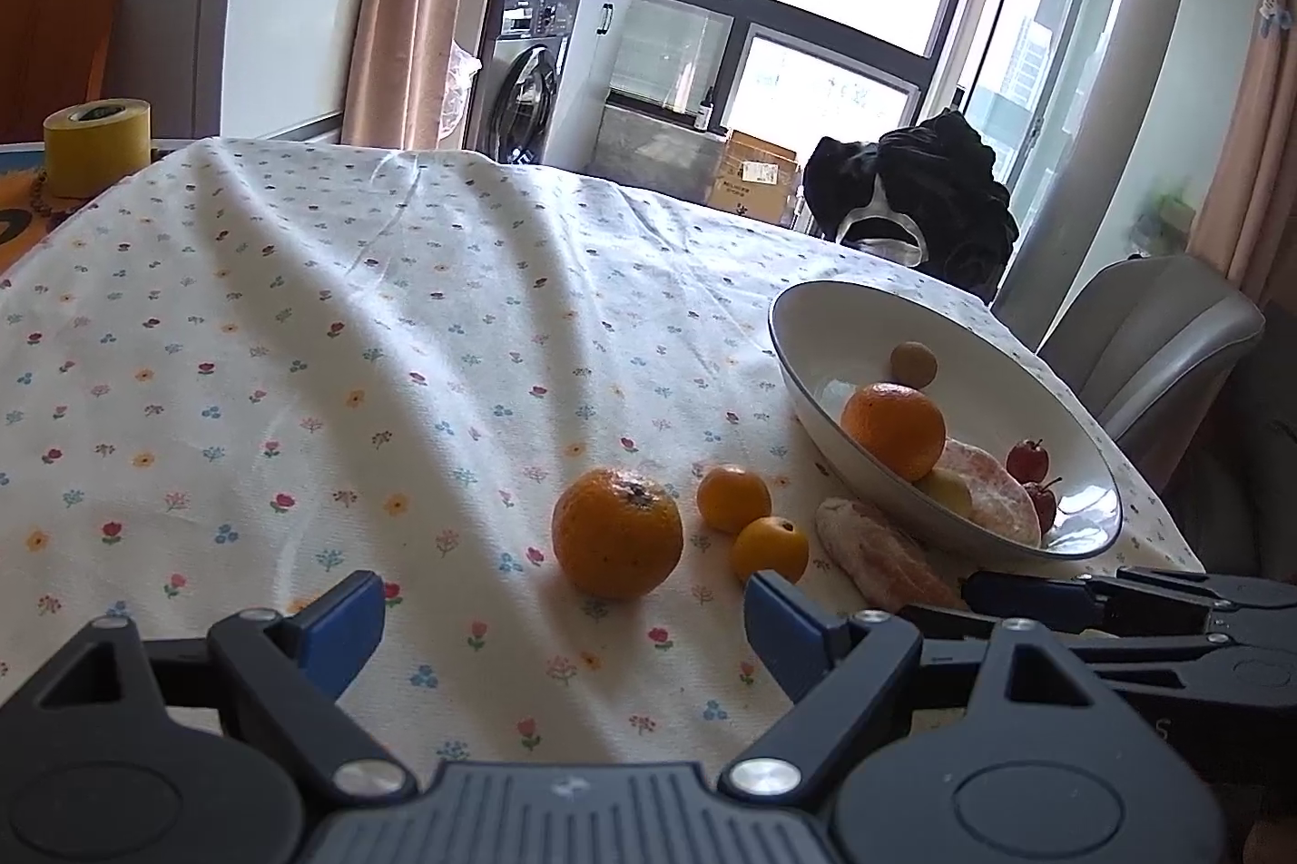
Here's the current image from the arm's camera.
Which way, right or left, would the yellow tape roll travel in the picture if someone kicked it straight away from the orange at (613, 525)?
left
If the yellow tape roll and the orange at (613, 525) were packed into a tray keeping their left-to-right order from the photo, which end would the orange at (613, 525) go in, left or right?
right
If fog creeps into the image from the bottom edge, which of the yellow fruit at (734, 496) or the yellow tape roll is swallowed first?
the yellow fruit
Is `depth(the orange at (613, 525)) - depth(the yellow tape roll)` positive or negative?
negative
